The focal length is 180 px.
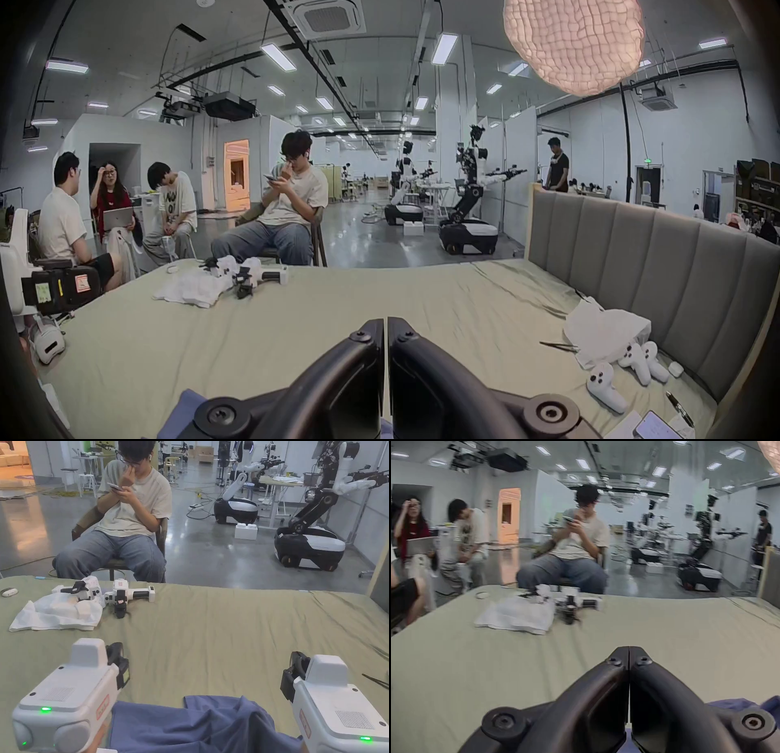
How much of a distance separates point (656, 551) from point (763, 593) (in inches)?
128.34

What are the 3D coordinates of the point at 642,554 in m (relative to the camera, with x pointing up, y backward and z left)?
(0.949, -3.789, -1.263)

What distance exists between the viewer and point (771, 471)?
2921 millimetres

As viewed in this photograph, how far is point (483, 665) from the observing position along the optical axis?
1.617 feet

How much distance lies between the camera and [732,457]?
142.44 inches

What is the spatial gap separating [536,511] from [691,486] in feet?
18.699

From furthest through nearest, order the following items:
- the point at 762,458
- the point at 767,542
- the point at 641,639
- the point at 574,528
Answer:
the point at 762,458, the point at 767,542, the point at 574,528, the point at 641,639

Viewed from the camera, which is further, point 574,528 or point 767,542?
point 767,542

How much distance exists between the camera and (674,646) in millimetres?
573

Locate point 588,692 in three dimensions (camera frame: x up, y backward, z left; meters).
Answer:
(-0.041, -0.073, 0.001)

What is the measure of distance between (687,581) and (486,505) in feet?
24.641

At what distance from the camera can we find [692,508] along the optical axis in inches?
177.54

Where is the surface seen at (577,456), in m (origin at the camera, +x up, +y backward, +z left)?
(5.637, -5.934, 0.664)

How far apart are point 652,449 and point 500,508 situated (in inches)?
256.48

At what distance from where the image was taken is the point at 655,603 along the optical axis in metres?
0.929

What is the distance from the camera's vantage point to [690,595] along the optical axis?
223.0cm

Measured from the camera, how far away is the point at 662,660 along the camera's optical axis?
515mm

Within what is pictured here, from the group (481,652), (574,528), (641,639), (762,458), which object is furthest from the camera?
(762,458)

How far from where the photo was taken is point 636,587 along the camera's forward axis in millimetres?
2637

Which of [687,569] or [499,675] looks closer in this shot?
[499,675]

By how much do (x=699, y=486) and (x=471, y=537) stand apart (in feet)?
14.873

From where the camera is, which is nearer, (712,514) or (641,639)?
(641,639)

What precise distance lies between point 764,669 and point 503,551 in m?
6.417
